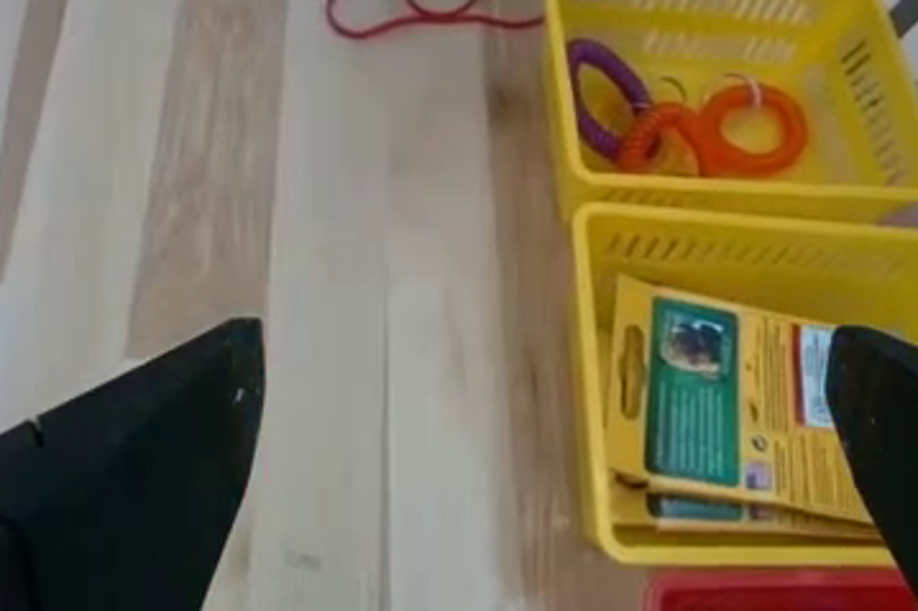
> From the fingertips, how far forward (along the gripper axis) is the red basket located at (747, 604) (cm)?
~9.0 cm
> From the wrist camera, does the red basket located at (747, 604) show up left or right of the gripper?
Right
